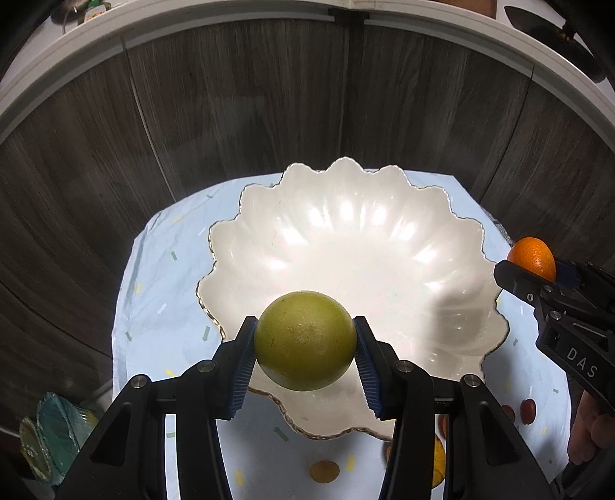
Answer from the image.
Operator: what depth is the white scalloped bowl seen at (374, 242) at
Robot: It's roughly 270 mm from the lens.
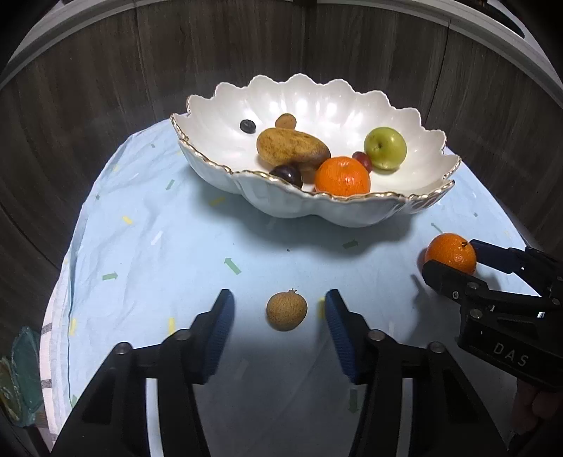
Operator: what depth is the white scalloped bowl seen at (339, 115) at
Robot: It's roughly 266 mm from the lens.
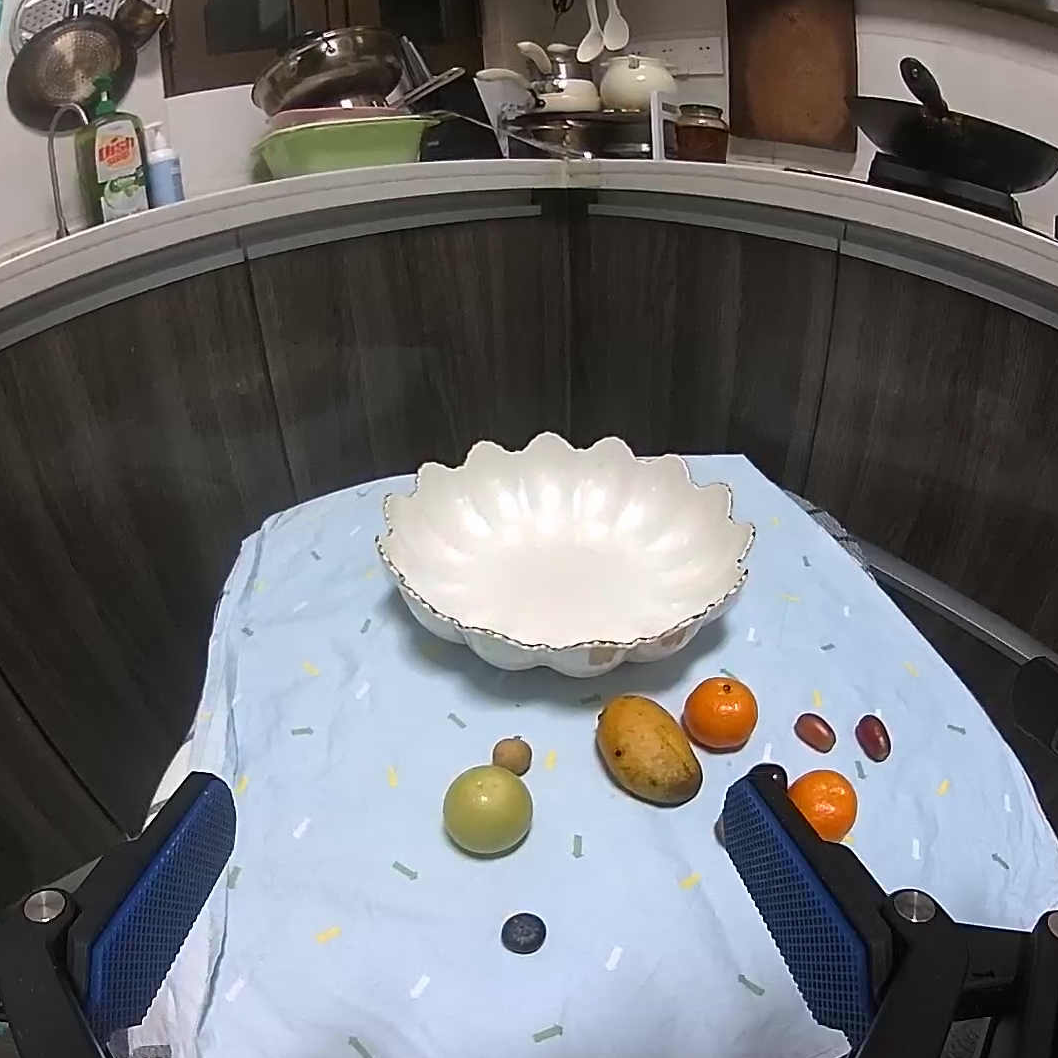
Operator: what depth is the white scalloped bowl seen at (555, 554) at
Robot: It's roughly 519 mm from the lens.
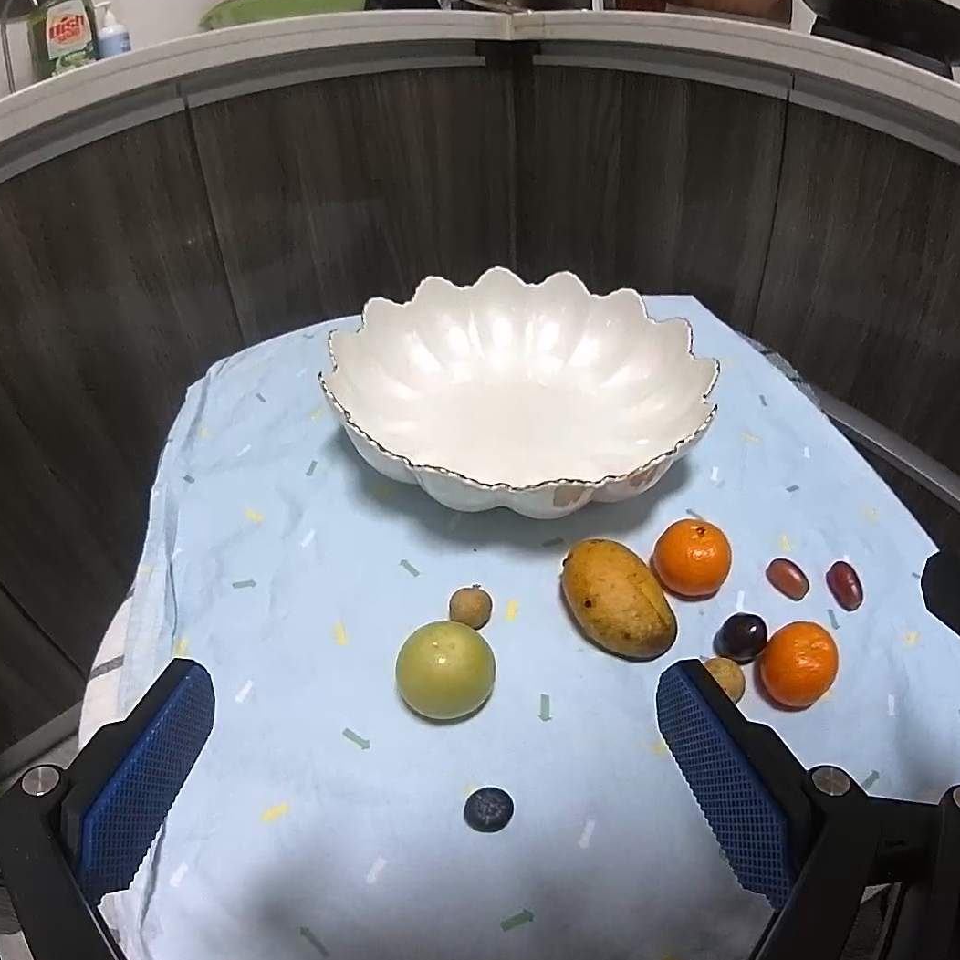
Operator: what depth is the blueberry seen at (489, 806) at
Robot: It's roughly 218 mm from the lens.
